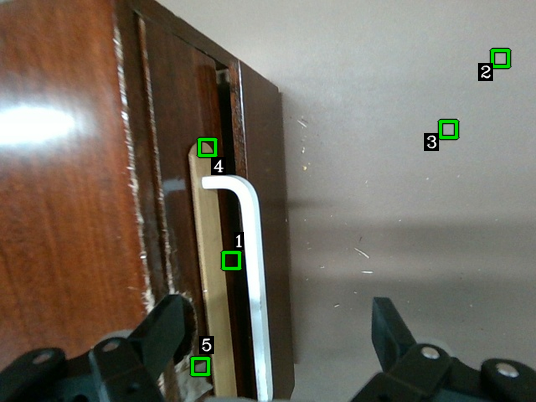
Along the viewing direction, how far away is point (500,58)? 27.1cm
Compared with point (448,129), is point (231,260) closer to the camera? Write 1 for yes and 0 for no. 1
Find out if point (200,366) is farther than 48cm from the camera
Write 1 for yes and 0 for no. 0
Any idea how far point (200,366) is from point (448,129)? 27.9cm
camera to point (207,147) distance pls 20.1cm
